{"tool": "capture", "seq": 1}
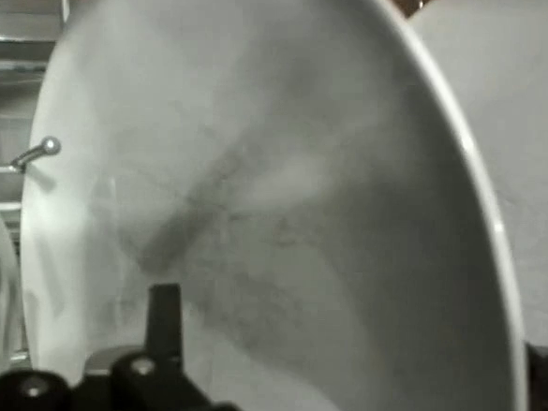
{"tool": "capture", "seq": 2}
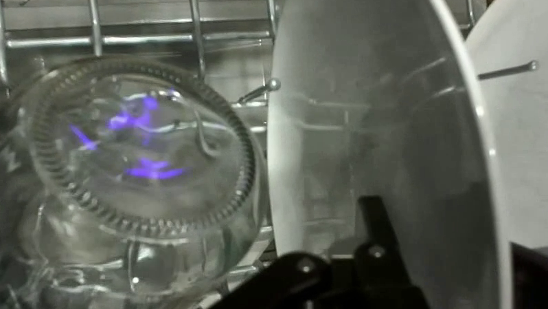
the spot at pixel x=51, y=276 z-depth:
13.7 centimetres
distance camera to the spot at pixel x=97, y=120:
13.6 centimetres
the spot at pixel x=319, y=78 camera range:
21.6 centimetres
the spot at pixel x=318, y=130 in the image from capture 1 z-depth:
14.6 centimetres
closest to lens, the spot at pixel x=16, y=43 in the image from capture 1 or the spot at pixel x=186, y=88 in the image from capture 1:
the spot at pixel x=186, y=88 in the image from capture 1
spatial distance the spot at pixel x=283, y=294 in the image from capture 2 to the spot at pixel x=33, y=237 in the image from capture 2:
6.7 centimetres
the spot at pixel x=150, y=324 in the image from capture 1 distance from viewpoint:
14.0 centimetres
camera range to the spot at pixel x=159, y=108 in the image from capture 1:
18.4 centimetres
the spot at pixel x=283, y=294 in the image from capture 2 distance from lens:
10.8 centimetres
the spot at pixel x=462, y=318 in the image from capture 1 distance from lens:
12.7 centimetres
